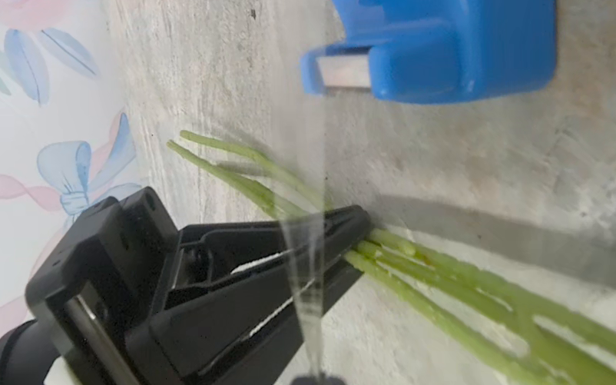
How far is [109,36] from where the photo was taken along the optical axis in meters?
0.59

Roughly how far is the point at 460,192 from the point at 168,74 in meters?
0.31

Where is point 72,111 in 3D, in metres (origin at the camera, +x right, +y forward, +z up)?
(-0.288, 0.636, 0.096)

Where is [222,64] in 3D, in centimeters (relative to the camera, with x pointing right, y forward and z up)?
(-5.1, 30.4, 7.3)

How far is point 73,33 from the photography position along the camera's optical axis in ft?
2.04

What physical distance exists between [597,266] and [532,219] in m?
0.02

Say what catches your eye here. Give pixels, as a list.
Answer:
- tape (317, 169)

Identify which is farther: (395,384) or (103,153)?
(103,153)

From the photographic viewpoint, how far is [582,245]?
0.13 m

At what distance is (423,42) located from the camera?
10.5 centimetres

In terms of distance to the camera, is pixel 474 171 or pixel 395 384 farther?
pixel 395 384

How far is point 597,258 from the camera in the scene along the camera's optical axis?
0.12 m

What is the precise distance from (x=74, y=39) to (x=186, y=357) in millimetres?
562

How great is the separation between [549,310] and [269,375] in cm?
9.3

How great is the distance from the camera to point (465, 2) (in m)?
0.10

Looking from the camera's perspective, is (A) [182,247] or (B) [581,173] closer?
(B) [581,173]

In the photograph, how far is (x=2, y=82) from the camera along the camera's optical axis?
59.9cm

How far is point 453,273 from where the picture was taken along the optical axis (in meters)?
0.17
